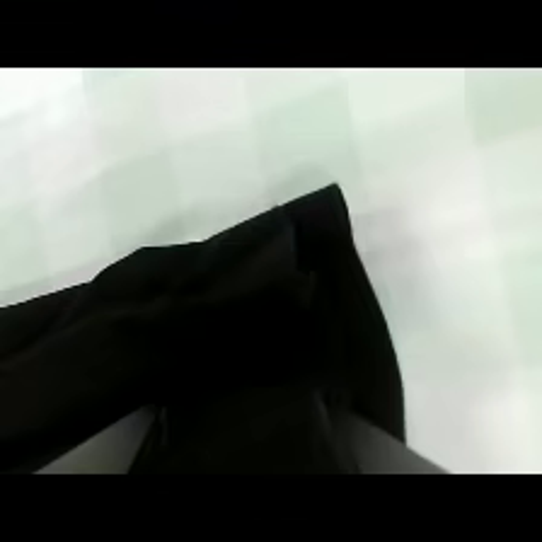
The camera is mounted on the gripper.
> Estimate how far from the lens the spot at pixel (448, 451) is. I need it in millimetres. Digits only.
195
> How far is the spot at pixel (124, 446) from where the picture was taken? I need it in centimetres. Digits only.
14.5
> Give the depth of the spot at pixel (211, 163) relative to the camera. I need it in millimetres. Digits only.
230
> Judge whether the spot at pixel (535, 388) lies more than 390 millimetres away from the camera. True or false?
false
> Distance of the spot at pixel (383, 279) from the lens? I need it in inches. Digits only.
8.1
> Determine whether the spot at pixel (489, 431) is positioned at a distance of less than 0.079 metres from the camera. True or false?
false
